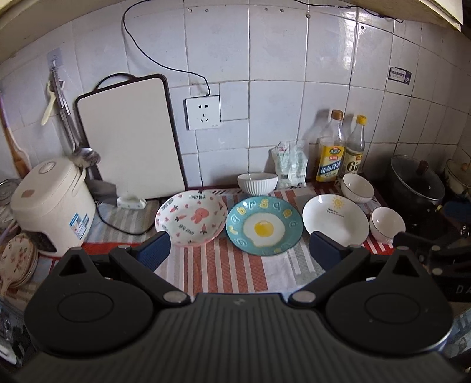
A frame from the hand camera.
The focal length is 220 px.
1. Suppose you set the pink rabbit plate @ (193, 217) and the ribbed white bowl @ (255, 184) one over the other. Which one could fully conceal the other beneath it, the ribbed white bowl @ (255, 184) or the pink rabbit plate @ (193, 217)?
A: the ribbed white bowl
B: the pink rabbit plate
B: the pink rabbit plate
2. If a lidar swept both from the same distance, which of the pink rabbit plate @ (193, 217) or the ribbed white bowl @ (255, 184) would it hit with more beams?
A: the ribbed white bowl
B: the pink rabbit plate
B: the pink rabbit plate
